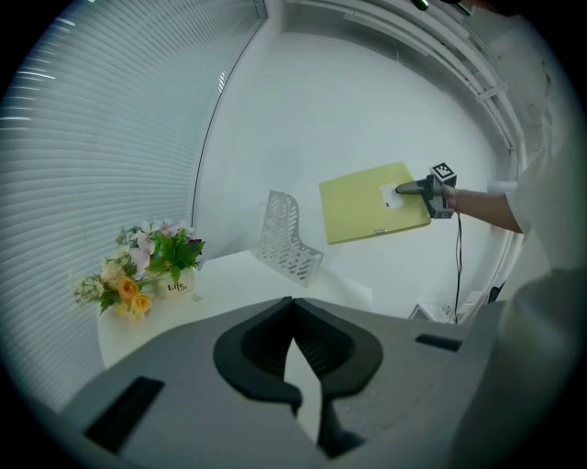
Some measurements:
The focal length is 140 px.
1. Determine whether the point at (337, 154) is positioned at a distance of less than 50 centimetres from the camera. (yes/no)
no
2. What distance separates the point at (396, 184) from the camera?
38.9 centimetres
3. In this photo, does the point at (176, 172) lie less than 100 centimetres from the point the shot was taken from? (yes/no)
yes
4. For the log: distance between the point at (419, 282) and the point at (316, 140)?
144.8 centimetres
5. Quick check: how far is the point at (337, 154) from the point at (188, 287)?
102.2 centimetres
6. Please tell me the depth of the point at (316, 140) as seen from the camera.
81.7 centimetres
